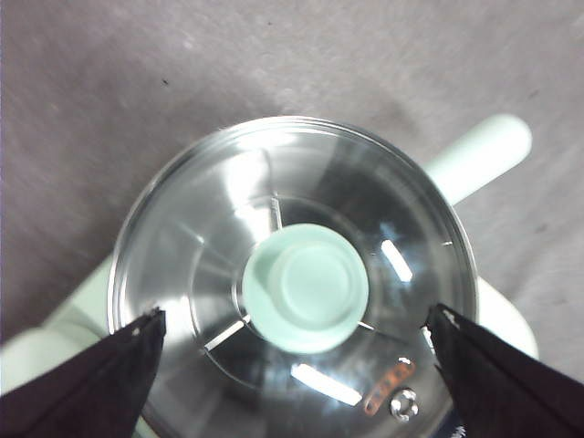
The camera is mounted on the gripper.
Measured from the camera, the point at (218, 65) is 35 cm away.
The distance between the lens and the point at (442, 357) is 11 cm.
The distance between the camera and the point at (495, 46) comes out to 38 cm.
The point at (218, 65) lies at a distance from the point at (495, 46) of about 25 cm.
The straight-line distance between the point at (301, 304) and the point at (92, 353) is 6 cm.
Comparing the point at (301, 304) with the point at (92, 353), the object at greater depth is the point at (301, 304).
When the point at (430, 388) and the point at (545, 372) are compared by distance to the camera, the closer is the point at (545, 372).
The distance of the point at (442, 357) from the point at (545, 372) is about 3 cm.
